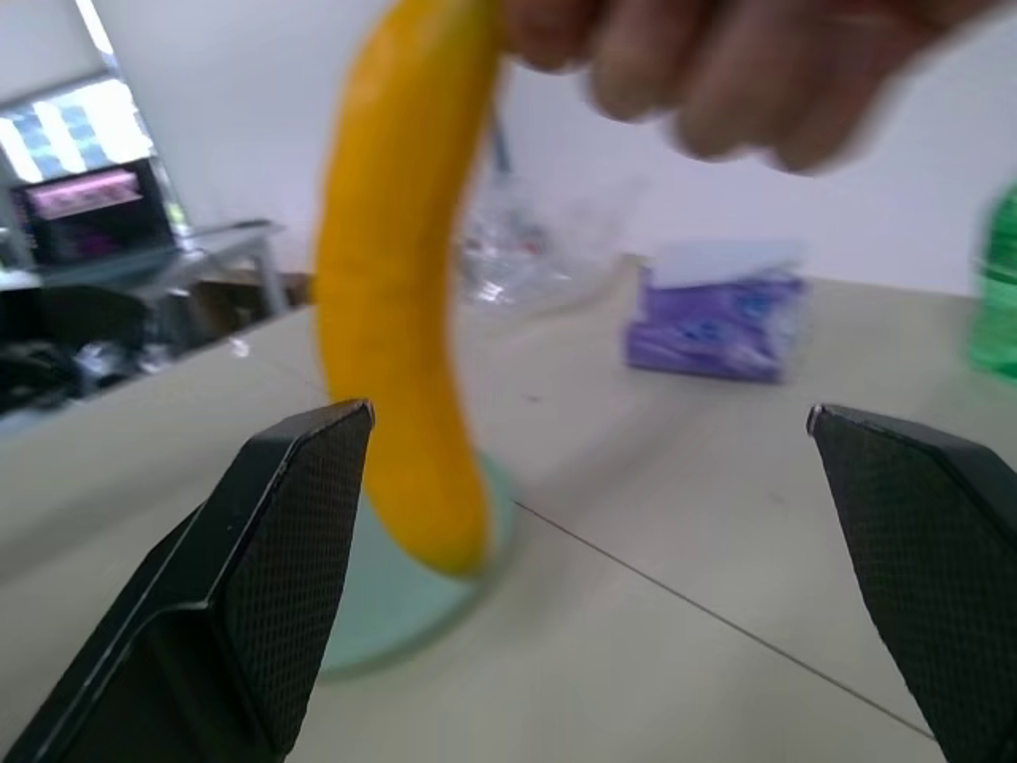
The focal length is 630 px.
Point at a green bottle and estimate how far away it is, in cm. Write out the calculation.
Location: (993, 340)
Opposite edges: (993, 218), (993, 371)
Apparent size = 371 - 218 = 153 px
True size ≈ 10.0 cm
Distance from the camera = focal length * true size / apparent size = 630 * 10.0 / 153 = 41.2 cm
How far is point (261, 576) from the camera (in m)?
0.064
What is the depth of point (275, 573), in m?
0.066
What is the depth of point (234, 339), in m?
0.785
